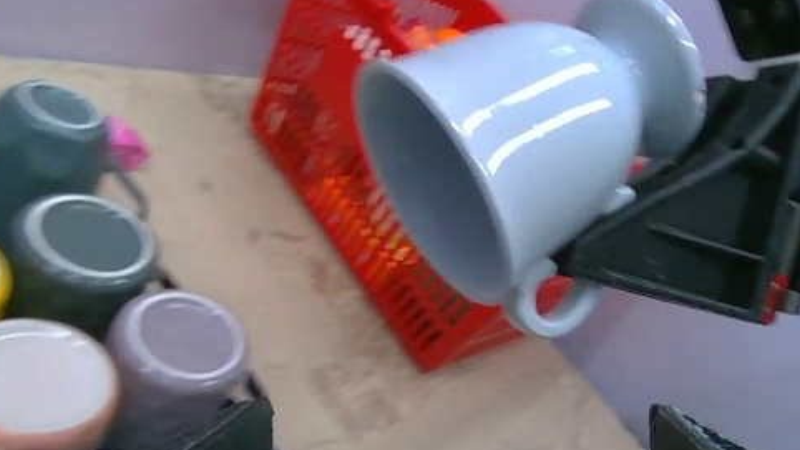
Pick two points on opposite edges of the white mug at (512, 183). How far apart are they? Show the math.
Real size ≈ 10.9 cm
Edges: (400, 218), (700, 126)
Size in the image = √((700 - 400)² + (218 - 126)²) = 314 px
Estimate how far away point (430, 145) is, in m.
0.226
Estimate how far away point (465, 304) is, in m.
0.616
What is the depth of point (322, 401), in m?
0.566
